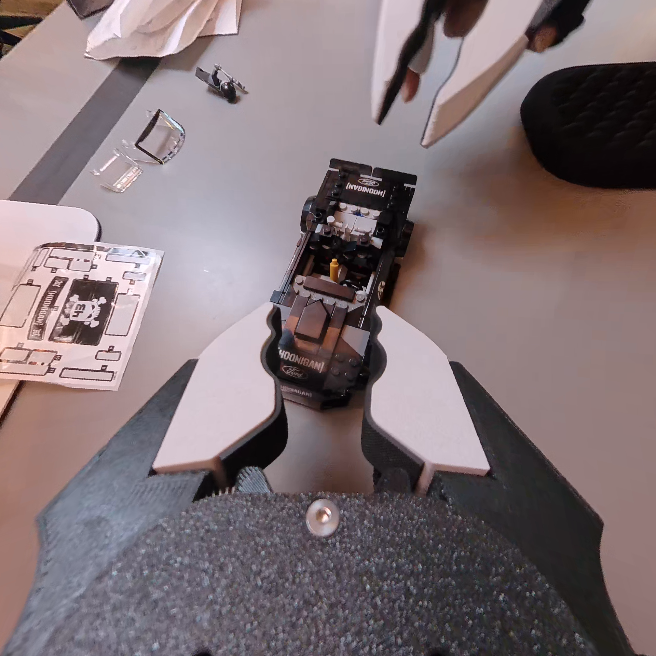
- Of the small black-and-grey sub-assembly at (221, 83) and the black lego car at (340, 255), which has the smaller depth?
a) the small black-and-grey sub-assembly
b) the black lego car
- b
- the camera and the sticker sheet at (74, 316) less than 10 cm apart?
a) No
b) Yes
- a
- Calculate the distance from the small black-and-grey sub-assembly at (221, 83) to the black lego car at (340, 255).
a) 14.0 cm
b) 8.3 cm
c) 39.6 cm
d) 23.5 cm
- d
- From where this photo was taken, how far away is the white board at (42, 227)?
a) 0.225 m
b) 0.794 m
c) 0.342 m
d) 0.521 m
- a
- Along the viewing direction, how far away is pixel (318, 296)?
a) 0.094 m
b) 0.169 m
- b
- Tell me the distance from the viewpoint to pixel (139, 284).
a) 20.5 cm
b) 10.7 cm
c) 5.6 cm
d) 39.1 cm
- a
